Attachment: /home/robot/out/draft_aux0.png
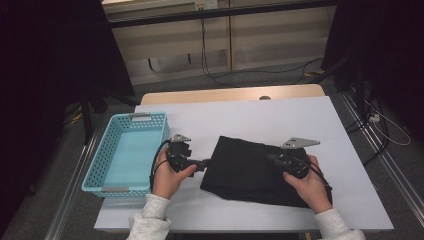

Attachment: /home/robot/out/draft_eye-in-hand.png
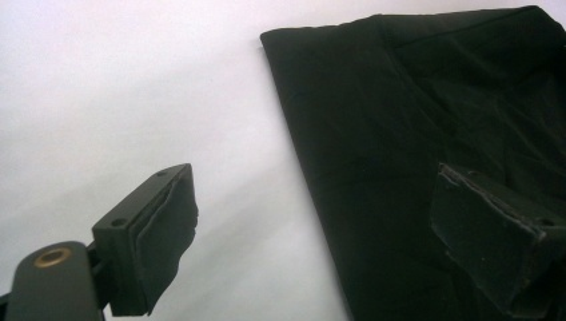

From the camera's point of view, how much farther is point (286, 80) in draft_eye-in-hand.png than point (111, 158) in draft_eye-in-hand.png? 46 millimeters
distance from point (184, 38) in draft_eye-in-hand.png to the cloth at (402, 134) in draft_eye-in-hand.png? 158 millimeters
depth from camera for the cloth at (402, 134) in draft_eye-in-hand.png 192 millimeters
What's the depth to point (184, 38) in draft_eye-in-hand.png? 191 millimeters
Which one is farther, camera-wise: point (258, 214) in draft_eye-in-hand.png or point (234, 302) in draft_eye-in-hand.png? point (258, 214) in draft_eye-in-hand.png
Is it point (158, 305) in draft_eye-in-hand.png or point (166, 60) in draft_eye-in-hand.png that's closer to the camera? point (158, 305) in draft_eye-in-hand.png
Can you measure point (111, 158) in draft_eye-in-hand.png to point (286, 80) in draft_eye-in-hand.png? 113 millimeters
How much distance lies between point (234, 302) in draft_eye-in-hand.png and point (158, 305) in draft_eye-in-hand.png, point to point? 32 millimeters
